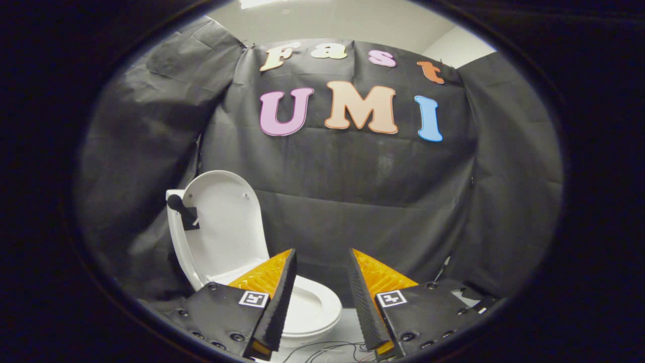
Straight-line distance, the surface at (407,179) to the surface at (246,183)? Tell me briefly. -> Close to 67.7 cm.
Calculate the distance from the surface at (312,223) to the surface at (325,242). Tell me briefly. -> The distance is about 12.3 cm.
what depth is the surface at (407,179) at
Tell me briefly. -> Looks like 69.4 cm.
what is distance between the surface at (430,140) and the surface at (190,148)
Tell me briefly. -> My estimate is 123.8 cm.
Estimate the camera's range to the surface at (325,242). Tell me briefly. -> It's about 74.6 cm away.
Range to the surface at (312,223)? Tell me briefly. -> About 75.0 cm from the camera.
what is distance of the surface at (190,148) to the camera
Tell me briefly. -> Close to 63.5 cm.
